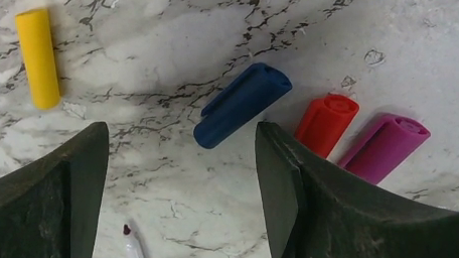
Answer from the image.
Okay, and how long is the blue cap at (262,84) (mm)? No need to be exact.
About 40 millimetres.

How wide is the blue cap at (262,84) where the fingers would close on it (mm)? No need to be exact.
About 14 millimetres.

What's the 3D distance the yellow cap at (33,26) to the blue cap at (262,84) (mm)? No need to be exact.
About 86 millimetres.

